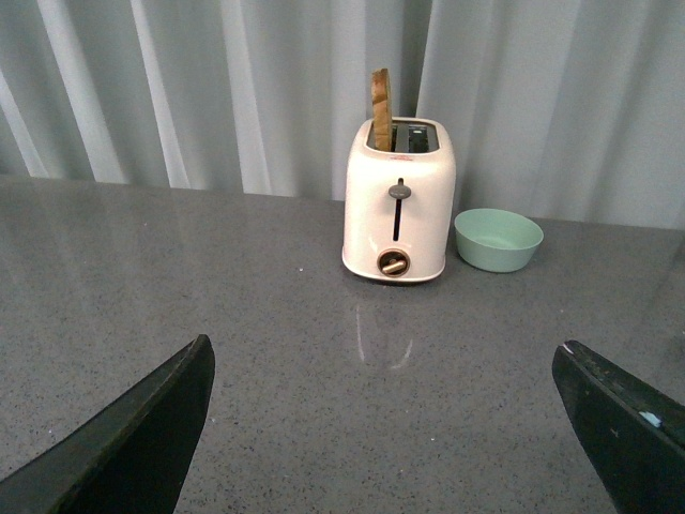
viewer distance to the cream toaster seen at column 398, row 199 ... 18.4 inches
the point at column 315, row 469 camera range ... 13.1 inches
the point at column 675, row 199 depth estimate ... 27.0 inches
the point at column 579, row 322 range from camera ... 19.4 inches
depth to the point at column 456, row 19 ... 23.0 inches
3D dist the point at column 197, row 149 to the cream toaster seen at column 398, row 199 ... 18.3 inches
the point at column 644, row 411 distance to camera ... 2.9 inches
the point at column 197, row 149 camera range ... 30.4 inches
